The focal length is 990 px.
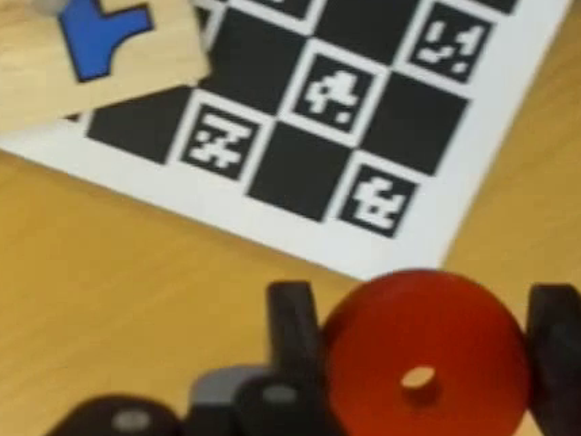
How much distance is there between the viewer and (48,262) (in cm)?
25.2

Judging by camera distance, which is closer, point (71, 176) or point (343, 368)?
point (343, 368)

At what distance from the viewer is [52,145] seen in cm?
22.8

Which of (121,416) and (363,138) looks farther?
(363,138)

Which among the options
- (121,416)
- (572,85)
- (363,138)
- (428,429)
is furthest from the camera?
(572,85)

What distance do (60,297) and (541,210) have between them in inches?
5.01

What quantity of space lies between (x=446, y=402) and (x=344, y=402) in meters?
0.017

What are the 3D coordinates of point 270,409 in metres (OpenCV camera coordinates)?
(-0.003, 0.024, 0.123)

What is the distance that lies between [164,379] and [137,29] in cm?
10.3

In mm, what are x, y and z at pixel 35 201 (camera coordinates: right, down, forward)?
(-64, -4, 246)

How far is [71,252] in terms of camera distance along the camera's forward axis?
252 mm

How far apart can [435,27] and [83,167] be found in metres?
0.087

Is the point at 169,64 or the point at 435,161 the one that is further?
the point at 435,161

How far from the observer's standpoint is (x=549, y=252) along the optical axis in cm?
26.7

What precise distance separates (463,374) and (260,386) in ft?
0.165

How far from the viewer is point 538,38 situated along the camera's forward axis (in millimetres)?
225

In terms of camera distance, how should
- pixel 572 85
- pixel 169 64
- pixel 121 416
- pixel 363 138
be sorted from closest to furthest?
pixel 121 416
pixel 169 64
pixel 363 138
pixel 572 85

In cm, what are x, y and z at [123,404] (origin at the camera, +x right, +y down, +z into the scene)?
(-2.0, 2.3, 11.9)

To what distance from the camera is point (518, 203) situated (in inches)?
10.28

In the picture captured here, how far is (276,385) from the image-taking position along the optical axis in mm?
127

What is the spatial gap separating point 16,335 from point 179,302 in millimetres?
44

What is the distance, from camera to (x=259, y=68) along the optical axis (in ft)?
0.735

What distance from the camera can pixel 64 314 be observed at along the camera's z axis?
0.847 ft
